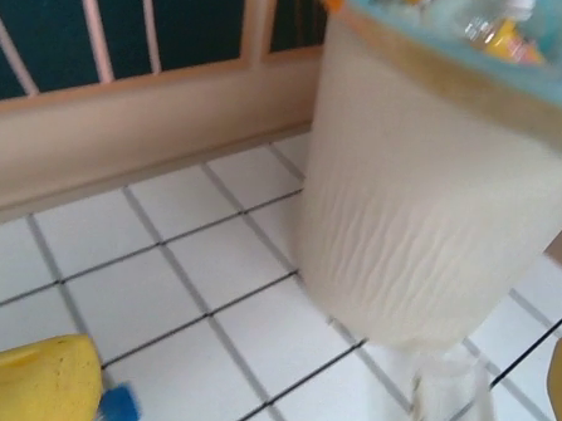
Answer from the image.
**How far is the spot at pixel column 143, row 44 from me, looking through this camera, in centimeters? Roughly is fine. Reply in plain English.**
Relative to the camera, the spot at pixel column 143, row 44 sits at a depth of 53 cm.

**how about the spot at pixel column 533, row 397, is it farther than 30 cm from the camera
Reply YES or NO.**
YES

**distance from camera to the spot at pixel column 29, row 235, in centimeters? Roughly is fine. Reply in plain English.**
From the viewpoint of this photo, the spot at pixel column 29, row 235 is 51 cm away.

